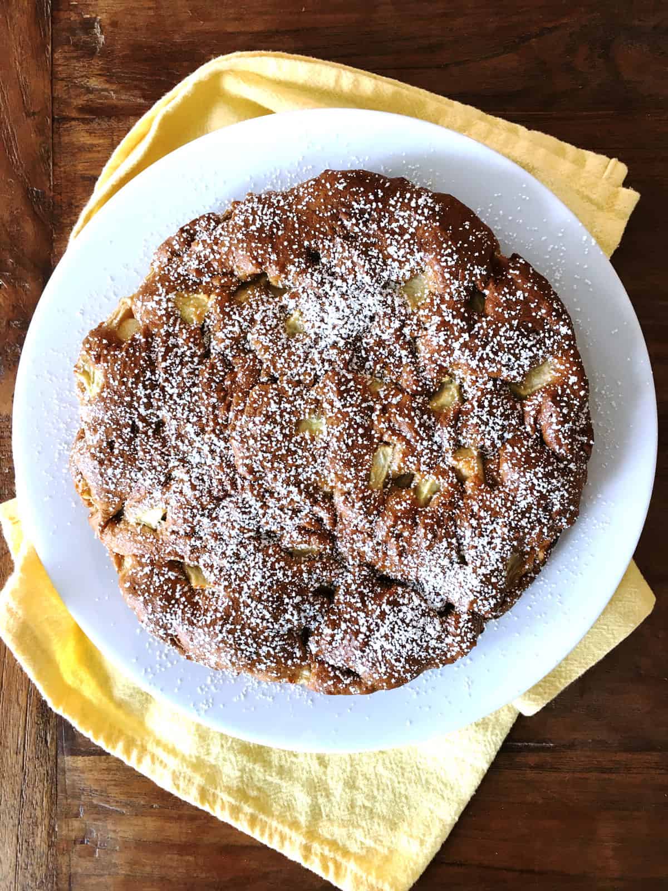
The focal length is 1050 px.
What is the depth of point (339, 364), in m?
0.452
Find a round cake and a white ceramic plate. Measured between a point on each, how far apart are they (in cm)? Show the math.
Round cake: at (332, 434), depth ≈ 45.1 cm
White ceramic plate: at (516, 230), depth ≈ 49.6 cm
Difference across the image ≈ 13.0 cm
Depth difference = 49.6 - 45.1 = 4.5 cm
Straight-line distance = √(difference across the image² + depth difference²) = √(13.0² + 4.5²) = 13.8 cm
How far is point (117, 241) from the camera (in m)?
0.508
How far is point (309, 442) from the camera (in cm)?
45.4
